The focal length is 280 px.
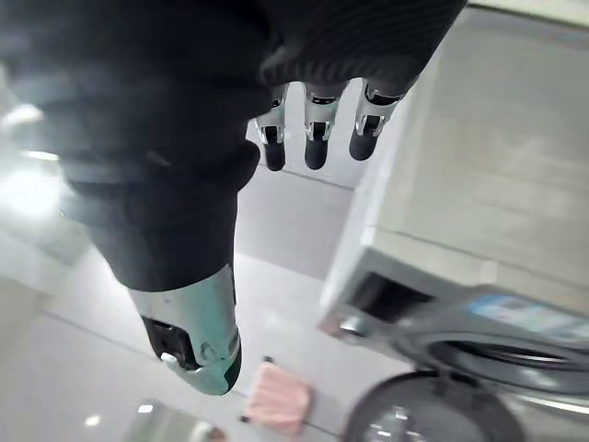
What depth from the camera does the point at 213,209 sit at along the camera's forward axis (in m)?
0.071

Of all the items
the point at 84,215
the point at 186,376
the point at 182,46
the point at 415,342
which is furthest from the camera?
the point at 415,342

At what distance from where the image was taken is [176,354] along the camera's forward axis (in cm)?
8.7

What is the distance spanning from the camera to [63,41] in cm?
4.3

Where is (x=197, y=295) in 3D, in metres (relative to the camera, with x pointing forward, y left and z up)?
(0.077, 0.025, -0.018)

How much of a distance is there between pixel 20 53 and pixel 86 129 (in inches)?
0.59

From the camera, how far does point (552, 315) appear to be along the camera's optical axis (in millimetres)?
263

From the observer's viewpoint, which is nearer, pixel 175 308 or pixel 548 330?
pixel 175 308

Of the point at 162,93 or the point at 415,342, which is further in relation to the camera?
the point at 415,342

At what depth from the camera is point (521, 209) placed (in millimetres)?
314

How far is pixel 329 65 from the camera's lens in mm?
70

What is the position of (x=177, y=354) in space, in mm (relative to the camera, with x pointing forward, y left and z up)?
(88, 35, -39)

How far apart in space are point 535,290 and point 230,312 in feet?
1.050

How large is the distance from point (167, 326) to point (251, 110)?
63 mm

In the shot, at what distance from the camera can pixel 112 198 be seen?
5.8cm

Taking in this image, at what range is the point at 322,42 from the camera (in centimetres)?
6.3

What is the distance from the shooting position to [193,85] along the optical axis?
0.156 ft

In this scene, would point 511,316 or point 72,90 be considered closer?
point 72,90

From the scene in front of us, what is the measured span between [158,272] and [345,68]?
70 mm

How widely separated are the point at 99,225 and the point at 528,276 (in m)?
0.361

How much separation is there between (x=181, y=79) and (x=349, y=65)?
4.6 centimetres

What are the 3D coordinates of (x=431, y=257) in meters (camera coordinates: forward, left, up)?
(0.307, -0.158, -0.029)

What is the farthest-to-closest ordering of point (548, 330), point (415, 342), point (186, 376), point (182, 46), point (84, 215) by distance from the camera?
point (415, 342) > point (548, 330) > point (186, 376) > point (84, 215) > point (182, 46)
